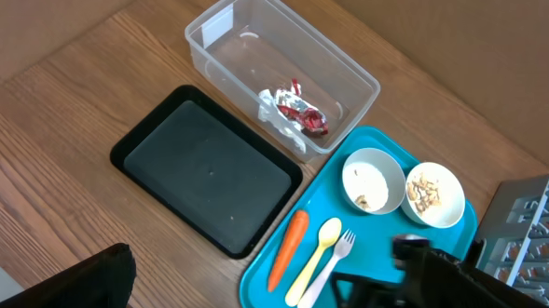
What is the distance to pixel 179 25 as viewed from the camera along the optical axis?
61.5 centimetres

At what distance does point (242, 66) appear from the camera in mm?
610

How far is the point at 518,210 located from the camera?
0.540m

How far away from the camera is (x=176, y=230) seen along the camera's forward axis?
1.598ft

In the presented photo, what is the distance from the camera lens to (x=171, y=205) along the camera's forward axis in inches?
19.58

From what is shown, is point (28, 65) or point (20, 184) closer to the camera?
point (20, 184)

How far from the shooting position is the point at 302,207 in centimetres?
53.3

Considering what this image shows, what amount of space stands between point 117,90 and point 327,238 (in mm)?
455

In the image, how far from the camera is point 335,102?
62.2 cm

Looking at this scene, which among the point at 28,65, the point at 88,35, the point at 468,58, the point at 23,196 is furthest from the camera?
the point at 468,58

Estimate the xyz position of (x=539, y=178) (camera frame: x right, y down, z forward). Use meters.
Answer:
(0.499, 0.046, 0.557)

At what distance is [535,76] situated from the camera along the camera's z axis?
56.4 centimetres

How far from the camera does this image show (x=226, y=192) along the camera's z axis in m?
0.521

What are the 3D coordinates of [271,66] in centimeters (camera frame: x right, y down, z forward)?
(-0.5, -18.0, 62.3)

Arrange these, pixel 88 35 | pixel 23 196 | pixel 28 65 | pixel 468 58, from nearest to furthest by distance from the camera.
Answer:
1. pixel 23 196
2. pixel 28 65
3. pixel 88 35
4. pixel 468 58

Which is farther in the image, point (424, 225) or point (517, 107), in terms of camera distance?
point (517, 107)

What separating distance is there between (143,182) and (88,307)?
455mm

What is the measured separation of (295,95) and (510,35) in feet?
1.347

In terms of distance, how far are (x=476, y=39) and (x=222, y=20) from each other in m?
0.498

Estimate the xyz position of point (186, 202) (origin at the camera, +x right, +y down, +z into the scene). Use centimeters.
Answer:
(-14.5, 8.0, 50.3)

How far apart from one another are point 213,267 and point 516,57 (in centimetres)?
66.9

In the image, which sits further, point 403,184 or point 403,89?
point 403,89

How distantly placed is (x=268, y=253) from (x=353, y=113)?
28.8cm
